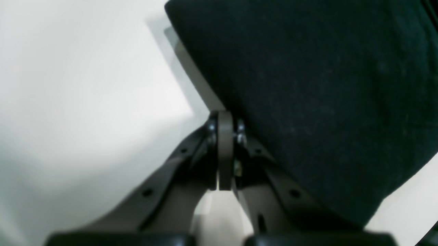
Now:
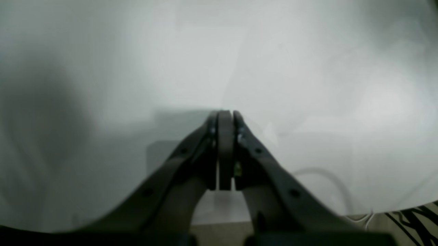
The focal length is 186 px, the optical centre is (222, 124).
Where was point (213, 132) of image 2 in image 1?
on the gripper
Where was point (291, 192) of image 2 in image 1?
on the gripper
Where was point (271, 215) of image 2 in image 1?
on the gripper
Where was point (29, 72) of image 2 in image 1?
out of view
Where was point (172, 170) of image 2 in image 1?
on the gripper
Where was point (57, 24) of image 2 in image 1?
out of view
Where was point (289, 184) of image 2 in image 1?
on the gripper
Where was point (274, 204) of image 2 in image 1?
on the gripper
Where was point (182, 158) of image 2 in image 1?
on the gripper
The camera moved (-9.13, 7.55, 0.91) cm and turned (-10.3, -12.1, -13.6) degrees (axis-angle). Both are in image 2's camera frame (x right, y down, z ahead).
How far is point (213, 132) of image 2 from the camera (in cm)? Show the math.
In image 1: it moves with the camera, so can't triangulate
Estimated depth ≈ 10.0 cm
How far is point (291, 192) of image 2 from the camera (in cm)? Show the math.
In image 1: it moves with the camera, so can't triangulate
Estimated depth ≈ 6.5 cm
